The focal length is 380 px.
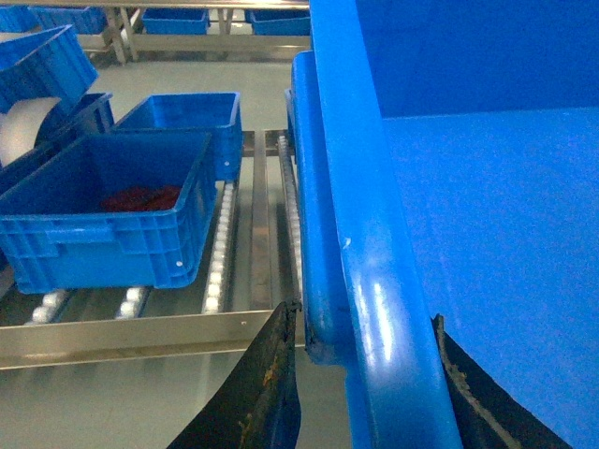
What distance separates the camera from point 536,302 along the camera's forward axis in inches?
9.31

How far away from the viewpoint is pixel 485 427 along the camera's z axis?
0.061m

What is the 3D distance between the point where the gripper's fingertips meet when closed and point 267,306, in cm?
57.0

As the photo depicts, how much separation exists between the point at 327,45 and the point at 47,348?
0.761m

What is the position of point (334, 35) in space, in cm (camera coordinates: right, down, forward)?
(0.8, -6.1, 11.6)

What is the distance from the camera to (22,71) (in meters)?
0.858

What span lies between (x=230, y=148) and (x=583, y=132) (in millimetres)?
863

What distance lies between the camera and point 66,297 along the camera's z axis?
2.352 feet

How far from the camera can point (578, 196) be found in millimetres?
278

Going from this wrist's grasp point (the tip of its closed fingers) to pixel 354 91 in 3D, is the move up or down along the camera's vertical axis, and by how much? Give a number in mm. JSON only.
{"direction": "up", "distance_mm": 61}

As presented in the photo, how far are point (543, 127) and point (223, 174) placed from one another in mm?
880

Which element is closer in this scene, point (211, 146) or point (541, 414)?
point (541, 414)

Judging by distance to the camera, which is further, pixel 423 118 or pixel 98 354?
pixel 98 354

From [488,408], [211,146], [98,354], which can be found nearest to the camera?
[488,408]

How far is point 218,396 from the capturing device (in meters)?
0.068

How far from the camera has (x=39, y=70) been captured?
0.903 m

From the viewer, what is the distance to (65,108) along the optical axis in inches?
41.37

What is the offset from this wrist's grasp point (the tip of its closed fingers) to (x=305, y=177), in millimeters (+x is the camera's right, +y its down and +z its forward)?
(-9, -38, 3)

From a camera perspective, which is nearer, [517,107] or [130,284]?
[517,107]

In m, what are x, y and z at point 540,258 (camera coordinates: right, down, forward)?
(0.155, 0.018, 0.253)

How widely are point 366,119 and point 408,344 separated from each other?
5.7 centimetres

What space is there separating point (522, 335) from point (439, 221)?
0.285 feet

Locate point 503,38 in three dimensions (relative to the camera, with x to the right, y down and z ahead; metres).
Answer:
(0.135, -0.135, 0.262)

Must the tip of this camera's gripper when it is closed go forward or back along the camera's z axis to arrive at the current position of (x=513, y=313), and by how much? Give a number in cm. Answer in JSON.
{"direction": "forward", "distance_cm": 13.2}

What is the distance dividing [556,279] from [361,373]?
0.231m

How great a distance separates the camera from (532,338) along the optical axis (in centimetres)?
22.6

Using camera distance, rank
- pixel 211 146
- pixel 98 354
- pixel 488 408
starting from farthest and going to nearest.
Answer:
pixel 211 146 > pixel 98 354 > pixel 488 408
